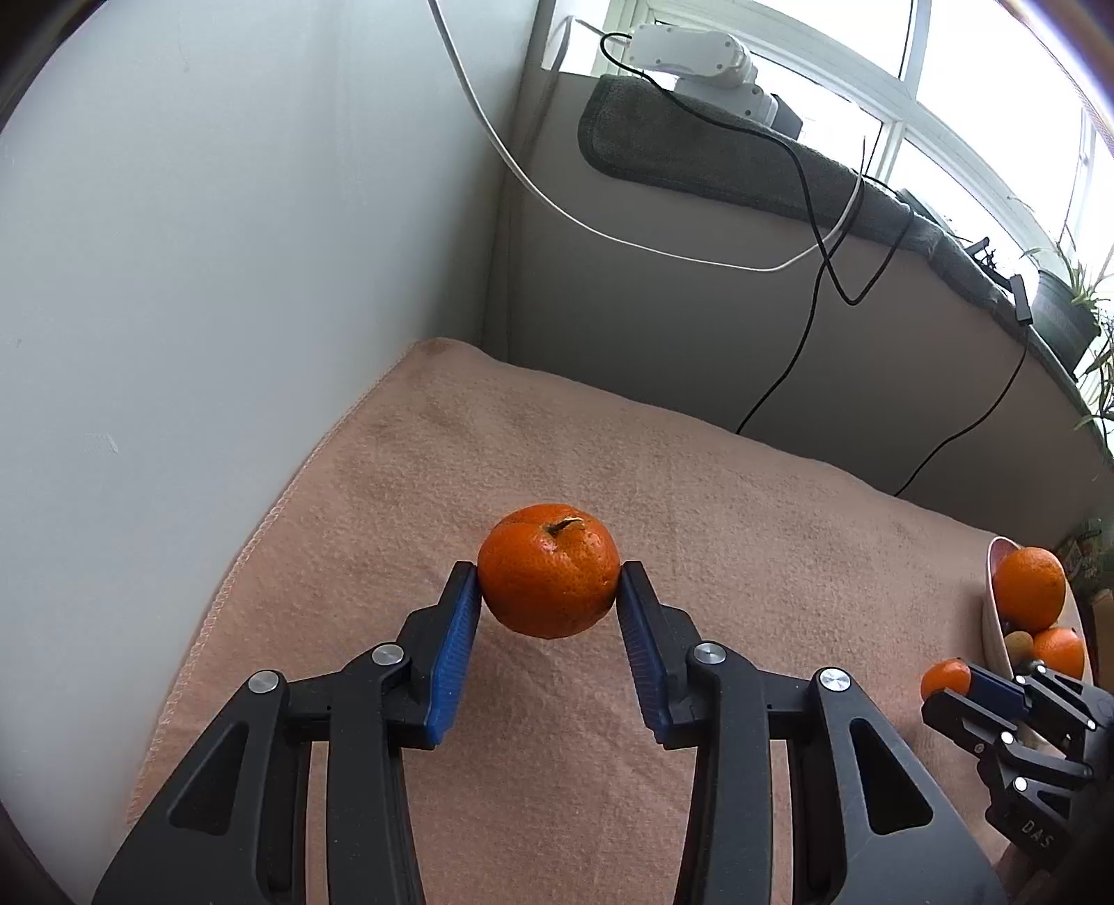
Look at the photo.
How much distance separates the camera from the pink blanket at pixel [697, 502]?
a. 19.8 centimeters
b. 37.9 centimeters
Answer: a
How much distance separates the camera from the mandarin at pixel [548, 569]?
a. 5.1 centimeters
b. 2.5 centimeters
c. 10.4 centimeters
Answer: c
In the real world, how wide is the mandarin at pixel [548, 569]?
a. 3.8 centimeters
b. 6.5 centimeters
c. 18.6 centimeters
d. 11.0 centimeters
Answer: a
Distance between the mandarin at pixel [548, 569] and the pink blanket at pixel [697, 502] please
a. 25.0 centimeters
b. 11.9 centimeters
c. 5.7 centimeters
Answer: b
